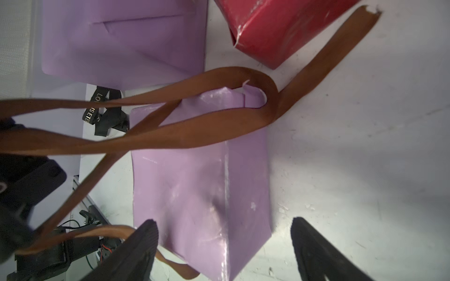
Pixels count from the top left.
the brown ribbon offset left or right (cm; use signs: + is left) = +0.4
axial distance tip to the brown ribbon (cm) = 2.6
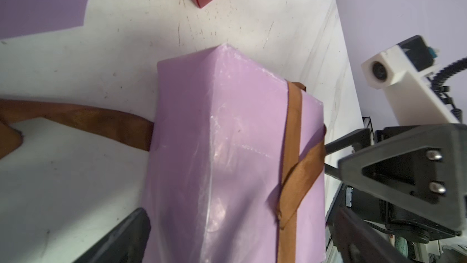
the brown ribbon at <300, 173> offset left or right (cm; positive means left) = -4.0
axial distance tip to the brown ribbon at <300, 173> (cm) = 4.1
